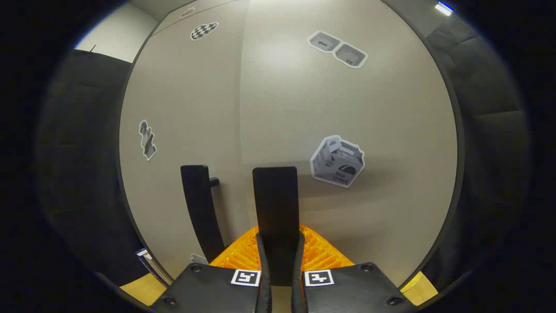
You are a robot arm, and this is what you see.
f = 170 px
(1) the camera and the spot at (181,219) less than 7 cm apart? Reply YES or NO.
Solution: NO
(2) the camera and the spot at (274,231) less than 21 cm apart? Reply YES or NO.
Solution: YES
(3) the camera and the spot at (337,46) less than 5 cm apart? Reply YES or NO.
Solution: NO
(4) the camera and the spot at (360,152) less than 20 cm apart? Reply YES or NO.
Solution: YES
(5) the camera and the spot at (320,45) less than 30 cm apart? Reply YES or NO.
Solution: YES
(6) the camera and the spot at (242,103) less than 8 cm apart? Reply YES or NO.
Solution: NO
